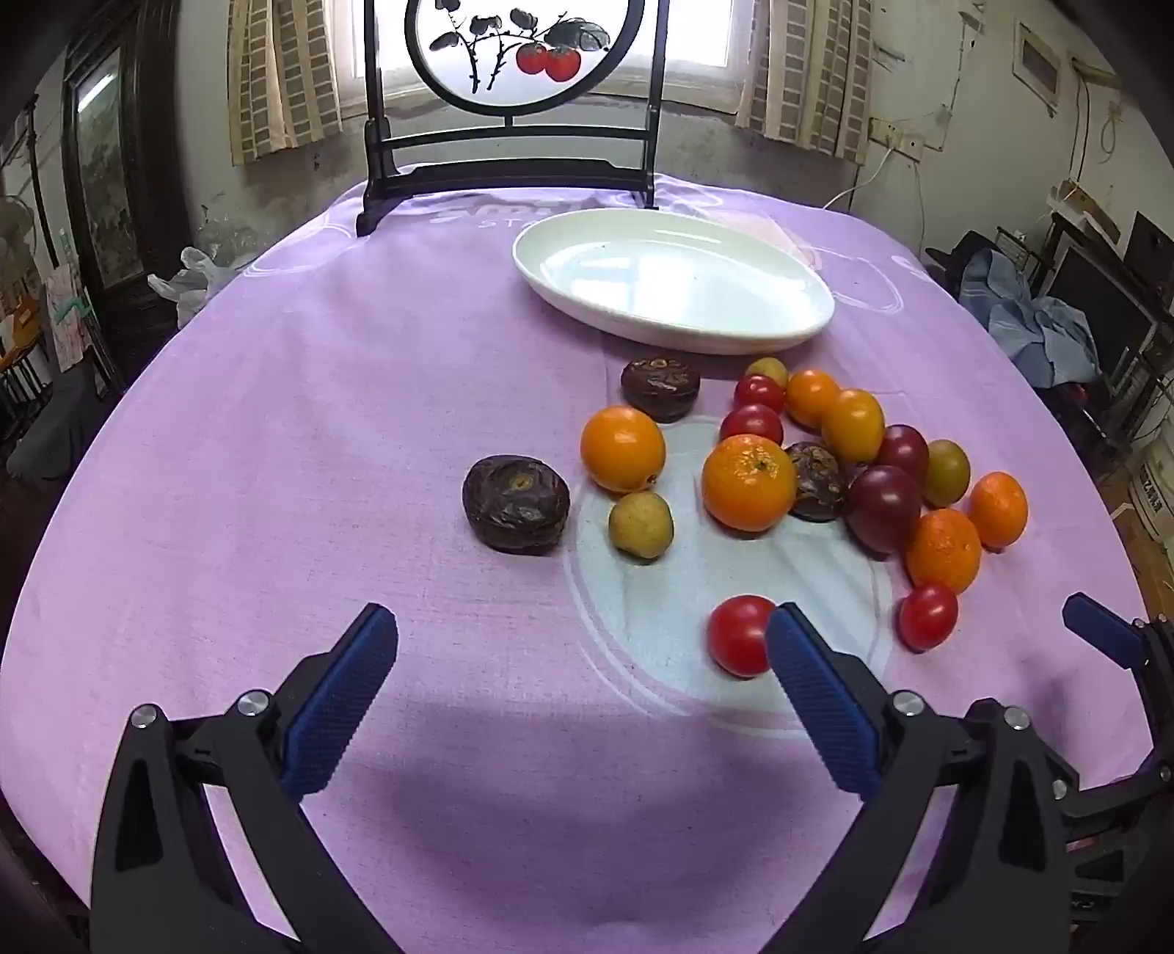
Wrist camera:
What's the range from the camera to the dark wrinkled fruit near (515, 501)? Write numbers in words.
seven inches
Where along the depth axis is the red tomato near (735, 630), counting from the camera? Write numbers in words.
six inches
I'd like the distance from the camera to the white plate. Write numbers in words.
fourteen inches
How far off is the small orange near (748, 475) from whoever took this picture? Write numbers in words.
seven inches
